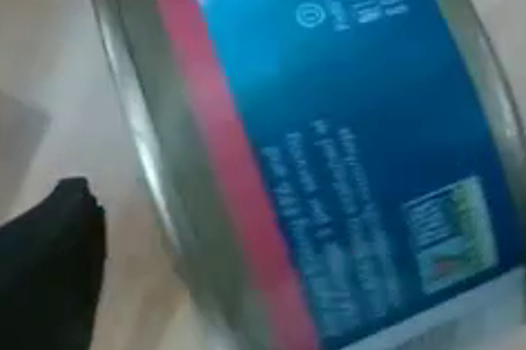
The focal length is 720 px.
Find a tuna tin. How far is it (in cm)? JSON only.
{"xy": [319, 105], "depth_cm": 8.4}
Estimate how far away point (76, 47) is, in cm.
16.4
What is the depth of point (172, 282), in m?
0.157
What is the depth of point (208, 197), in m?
0.083
